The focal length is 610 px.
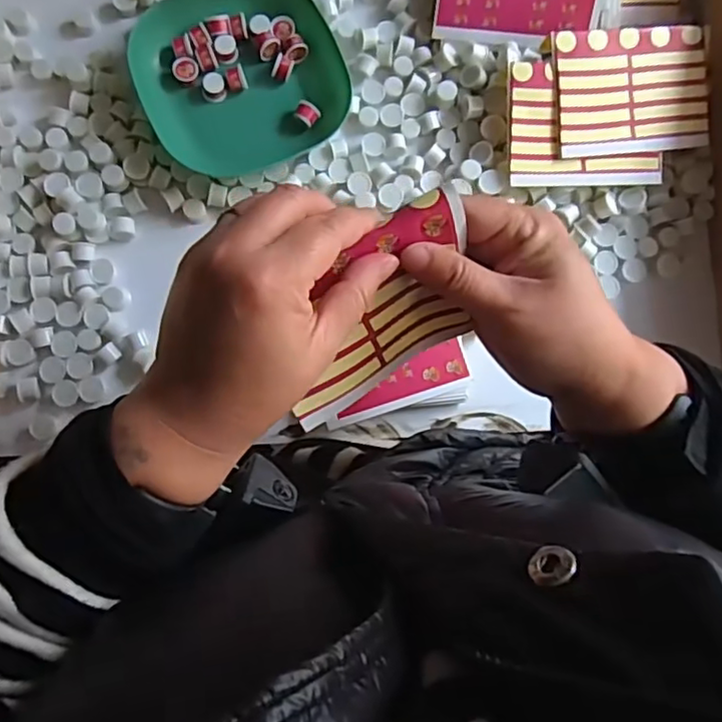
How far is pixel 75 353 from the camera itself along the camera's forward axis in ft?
1.30

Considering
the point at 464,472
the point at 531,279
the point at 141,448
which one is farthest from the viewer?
the point at 464,472

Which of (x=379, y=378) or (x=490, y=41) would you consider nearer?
(x=379, y=378)

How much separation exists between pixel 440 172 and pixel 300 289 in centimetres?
24.4

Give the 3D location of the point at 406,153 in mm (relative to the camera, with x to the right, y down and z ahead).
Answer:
(32, -153, 438)

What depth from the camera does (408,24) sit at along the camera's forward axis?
432 mm

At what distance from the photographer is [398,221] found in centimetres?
27.2

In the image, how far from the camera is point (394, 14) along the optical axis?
1.433 feet

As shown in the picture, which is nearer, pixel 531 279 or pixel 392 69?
pixel 531 279

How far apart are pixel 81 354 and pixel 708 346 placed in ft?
1.46

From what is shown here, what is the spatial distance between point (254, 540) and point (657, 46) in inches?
16.22

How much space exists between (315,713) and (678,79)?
1.472 feet

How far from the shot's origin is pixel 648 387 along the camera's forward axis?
0.919 ft

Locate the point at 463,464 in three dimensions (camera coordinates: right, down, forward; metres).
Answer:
(0.064, 0.064, 0.397)

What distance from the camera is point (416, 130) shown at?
43.5 cm

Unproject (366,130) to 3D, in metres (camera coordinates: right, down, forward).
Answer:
(0.003, -0.168, 0.432)

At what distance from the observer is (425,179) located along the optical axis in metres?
0.43

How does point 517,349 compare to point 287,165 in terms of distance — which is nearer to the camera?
point 517,349

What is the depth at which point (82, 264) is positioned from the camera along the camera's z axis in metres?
0.40

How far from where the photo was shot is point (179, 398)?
0.798ft

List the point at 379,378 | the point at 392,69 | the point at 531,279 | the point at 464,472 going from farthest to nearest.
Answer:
the point at 392,69 → the point at 464,472 → the point at 379,378 → the point at 531,279

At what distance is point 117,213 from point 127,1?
158 millimetres

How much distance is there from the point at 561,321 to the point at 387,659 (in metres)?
0.16
